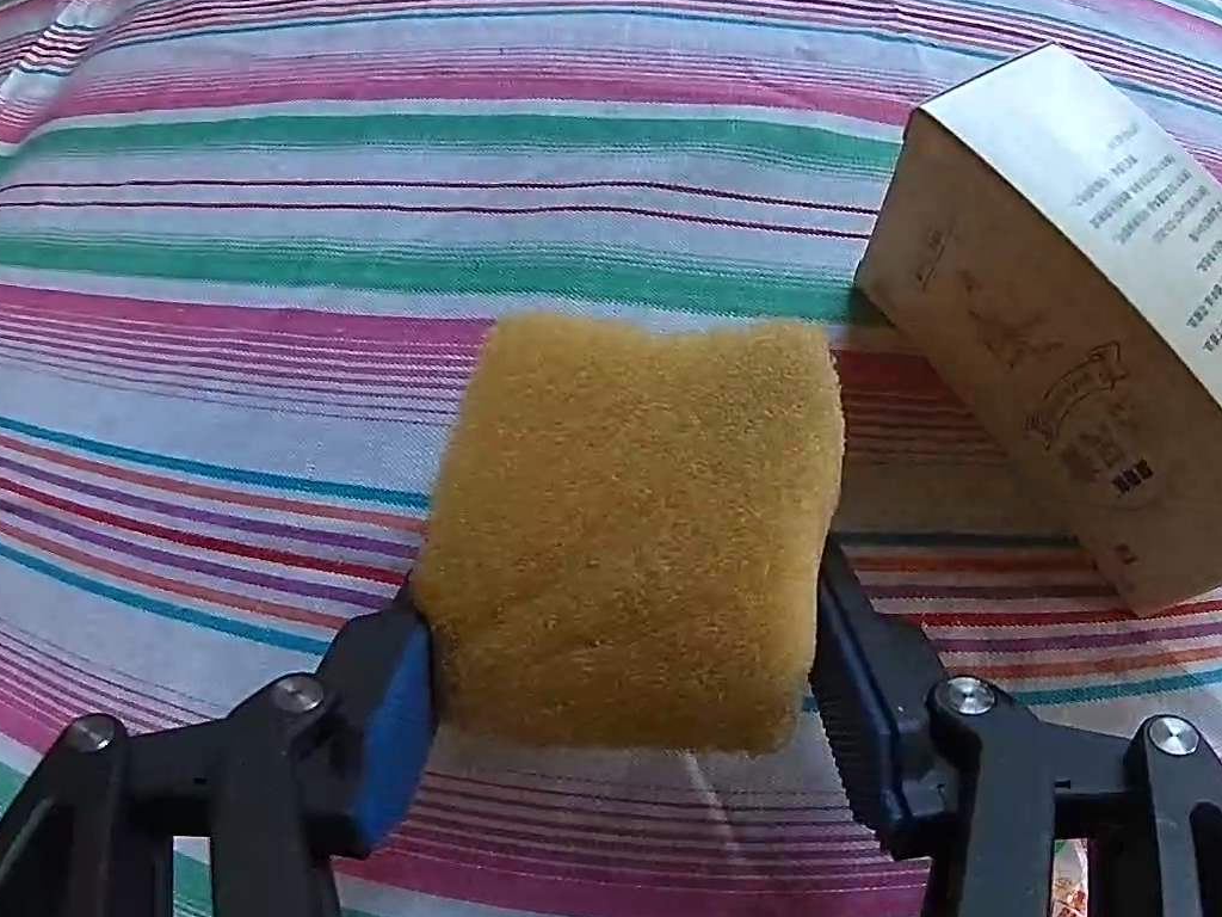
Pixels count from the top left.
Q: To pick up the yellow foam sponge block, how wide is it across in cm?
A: 5.3 centimeters
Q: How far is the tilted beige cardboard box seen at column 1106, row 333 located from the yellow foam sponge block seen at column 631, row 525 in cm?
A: 7.8 centimeters
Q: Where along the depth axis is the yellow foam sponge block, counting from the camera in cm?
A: 9.2 centimeters
